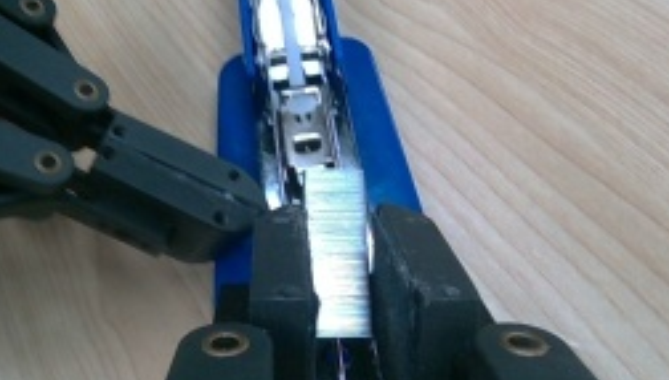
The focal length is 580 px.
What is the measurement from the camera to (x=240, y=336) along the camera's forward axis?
0.223ft

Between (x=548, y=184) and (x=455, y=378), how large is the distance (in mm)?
106

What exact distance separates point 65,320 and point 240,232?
0.062 meters

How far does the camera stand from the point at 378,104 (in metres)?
0.169

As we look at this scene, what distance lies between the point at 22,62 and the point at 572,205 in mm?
140

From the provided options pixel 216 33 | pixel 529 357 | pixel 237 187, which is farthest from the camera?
pixel 216 33

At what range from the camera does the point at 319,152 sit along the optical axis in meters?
0.133

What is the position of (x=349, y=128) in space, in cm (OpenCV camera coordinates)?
(0.3, -1.5, 14.5)

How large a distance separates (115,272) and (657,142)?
15.8 cm

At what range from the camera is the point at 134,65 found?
7.72 inches

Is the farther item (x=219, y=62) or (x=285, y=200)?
(x=219, y=62)

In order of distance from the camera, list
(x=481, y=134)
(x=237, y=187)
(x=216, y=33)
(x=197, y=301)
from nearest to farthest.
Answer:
(x=237, y=187)
(x=197, y=301)
(x=481, y=134)
(x=216, y=33)

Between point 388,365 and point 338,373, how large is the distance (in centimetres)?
2.0

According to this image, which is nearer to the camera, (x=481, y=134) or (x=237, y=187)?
(x=237, y=187)

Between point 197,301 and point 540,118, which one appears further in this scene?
point 540,118

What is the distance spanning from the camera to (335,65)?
0.497 feet

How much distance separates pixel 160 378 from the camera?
0.140 metres

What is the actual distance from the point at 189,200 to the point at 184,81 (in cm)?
8.2

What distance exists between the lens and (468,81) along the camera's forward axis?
186 millimetres

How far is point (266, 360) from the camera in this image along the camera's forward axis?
0.208 feet

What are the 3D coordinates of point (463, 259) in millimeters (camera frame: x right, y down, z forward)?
(34, 18, 155)

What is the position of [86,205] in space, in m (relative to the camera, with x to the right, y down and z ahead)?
(-0.052, 0.003, 0.117)

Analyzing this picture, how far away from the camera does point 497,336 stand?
0.071m
